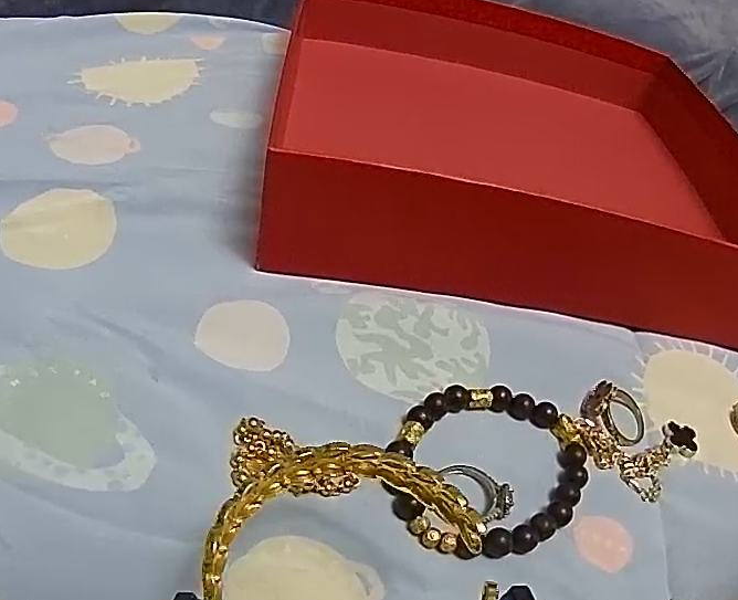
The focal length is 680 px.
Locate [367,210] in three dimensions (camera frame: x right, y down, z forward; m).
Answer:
(0.000, -0.030, 0.224)

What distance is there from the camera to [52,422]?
0.175 meters

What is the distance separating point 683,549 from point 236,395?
14.6 centimetres

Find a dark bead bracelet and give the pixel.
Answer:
(502, 471)

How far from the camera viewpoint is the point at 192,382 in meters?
0.196

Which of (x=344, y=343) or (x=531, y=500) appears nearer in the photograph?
(x=531, y=500)

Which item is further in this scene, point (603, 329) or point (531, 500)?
point (603, 329)

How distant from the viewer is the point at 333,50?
40.5 cm

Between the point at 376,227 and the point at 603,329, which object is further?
the point at 603,329

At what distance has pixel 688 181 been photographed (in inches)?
14.87

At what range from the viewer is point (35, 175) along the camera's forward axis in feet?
0.840

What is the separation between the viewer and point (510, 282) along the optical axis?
24.3 centimetres

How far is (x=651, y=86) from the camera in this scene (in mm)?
429

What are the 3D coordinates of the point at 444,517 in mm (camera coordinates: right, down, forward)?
(21, 58, 176)

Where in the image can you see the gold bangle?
[340,581]

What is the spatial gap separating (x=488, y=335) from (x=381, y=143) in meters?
0.131

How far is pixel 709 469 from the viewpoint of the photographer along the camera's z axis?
216 mm

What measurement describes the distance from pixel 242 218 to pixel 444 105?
0.166 metres

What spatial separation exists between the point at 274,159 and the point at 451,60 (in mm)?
254
